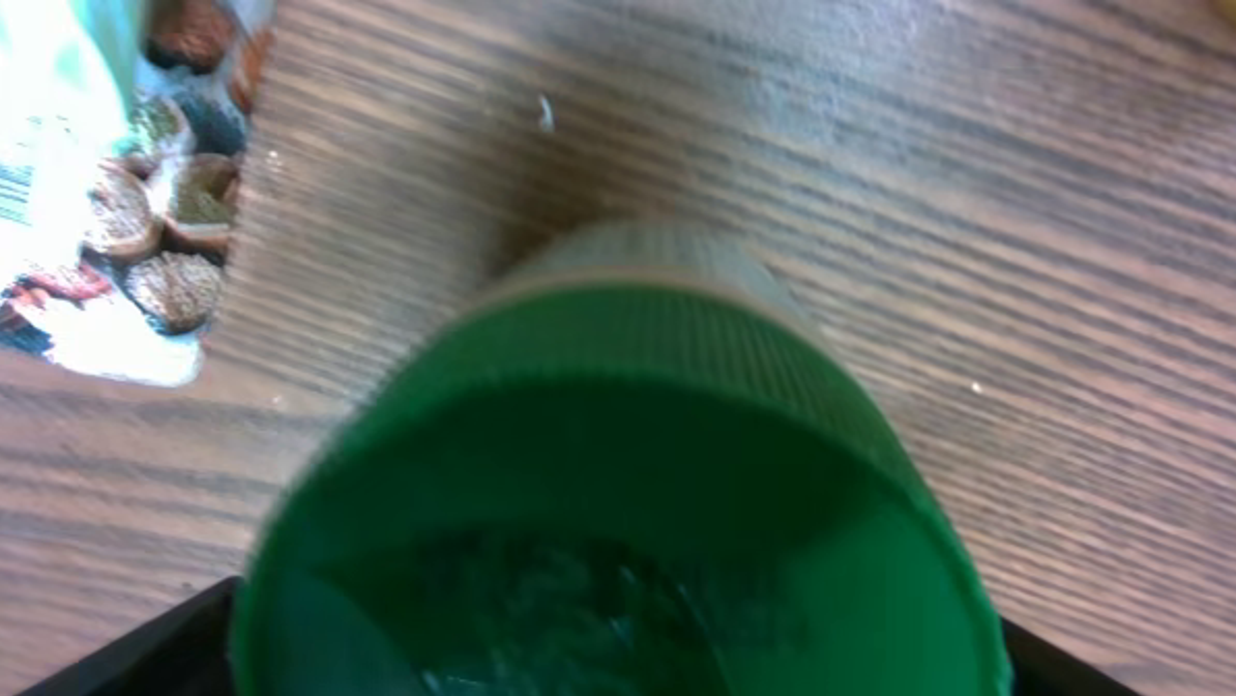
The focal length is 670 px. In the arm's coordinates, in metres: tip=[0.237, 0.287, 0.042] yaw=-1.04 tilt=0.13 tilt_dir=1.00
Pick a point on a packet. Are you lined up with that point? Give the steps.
Packet: at (104, 92)
Going straight down, the gripper lands at: (617, 460)
Gap right in the picture ≈ -0.062 m
Gap up in the picture ≈ 0.070 m
Picture right, in the arm's axes = (cos(yaw), sin(yaw)) = (cos(-1.04), sin(-1.04)) = (0.506, -0.862)
Picture up, in the arm's axes = (-sin(yaw), cos(yaw)) = (0.862, 0.506)
Move = gap right × picture right + gap up × picture up = -0.062 × (0.506, -0.862) + 0.070 × (0.862, 0.506) = (0.029, 0.089) m
New position = tip + move = (0.237, 0.287) + (0.029, 0.089) = (0.266, 0.376) m
Distance to move = √(0.029² + 0.089²) = 0.094 m
Lined up (within 0.02 m)? 0.094 ≥ 0.02, so no
